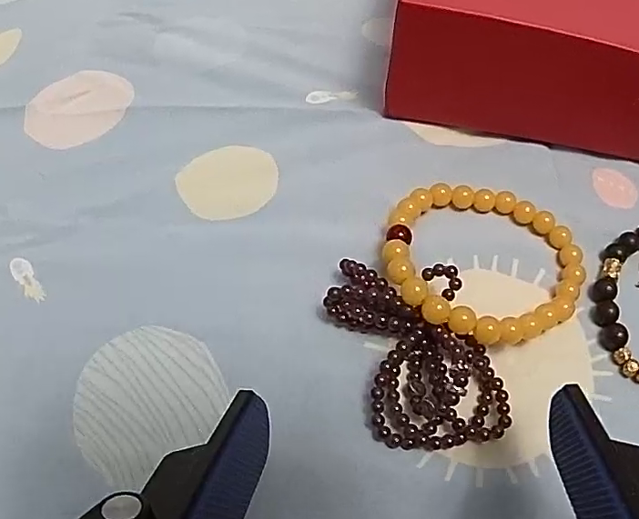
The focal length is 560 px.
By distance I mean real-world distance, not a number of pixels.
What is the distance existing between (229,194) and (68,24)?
0.148 m

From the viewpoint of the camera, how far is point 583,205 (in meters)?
0.179

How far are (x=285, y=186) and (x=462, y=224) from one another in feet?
0.195

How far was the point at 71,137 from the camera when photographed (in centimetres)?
20.0

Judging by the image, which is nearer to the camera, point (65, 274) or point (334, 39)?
point (65, 274)

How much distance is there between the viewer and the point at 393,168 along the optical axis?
188 mm

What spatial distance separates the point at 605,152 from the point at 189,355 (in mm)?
163

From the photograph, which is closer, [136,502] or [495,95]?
[136,502]

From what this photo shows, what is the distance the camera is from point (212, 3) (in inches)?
9.66

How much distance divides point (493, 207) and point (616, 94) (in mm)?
60

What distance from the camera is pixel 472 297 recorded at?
0.530 feet

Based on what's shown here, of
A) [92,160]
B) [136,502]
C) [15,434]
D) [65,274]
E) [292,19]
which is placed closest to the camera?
[136,502]

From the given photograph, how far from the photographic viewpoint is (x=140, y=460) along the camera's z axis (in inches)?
5.39

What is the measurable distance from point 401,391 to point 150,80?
159mm

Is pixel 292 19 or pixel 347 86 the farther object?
pixel 292 19

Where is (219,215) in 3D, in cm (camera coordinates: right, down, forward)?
(-3.2, -1.4, 17.9)

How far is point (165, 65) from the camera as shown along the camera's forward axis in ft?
0.724

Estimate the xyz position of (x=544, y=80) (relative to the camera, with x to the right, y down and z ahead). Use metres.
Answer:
(0.074, -0.060, 0.169)

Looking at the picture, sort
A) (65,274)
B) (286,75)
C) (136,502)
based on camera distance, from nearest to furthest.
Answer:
(136,502) → (65,274) → (286,75)

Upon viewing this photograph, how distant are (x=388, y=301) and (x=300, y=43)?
5.09 inches

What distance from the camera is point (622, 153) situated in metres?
0.187

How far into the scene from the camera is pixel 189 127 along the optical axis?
200mm

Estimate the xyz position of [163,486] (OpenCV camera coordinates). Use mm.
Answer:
(-27, 38, 86)
